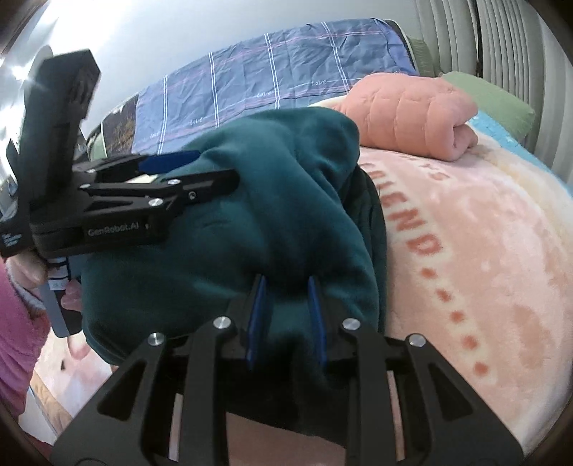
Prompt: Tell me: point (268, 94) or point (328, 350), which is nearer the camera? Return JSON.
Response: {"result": "point (328, 350)"}

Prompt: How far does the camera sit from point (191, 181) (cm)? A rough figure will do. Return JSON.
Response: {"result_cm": 11}

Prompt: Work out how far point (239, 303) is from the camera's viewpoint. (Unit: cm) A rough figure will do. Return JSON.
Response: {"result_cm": 9}

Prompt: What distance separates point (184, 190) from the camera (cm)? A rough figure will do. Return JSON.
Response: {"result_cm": 10}

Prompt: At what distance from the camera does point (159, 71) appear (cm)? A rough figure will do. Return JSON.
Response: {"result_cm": 94}

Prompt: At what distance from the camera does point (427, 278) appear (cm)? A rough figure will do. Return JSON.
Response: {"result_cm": 14}

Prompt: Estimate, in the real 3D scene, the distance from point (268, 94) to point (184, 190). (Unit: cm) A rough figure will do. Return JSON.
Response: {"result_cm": 94}

